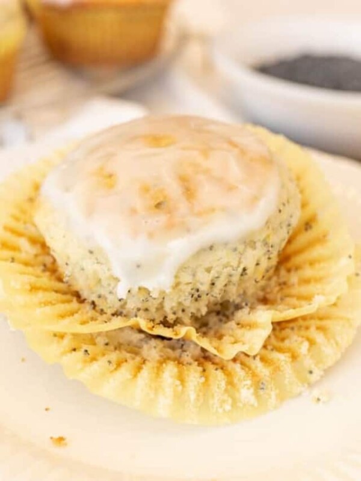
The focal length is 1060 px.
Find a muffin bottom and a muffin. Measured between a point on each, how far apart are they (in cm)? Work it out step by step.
Muffin bottom: at (103, 33), depth ≈ 49.2 cm
Muffin: at (168, 216), depth ≈ 29.4 cm
Difference across the image ≈ 9.6 cm
Depth difference = 49.2 − 29.4 = 19.8 cm
Straight-line distance = √(difference across the image² + depth difference²) = √(9.6² + 19.8²) = 22.0 cm
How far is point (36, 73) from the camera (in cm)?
51.4
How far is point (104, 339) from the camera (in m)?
0.299
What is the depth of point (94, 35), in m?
0.493
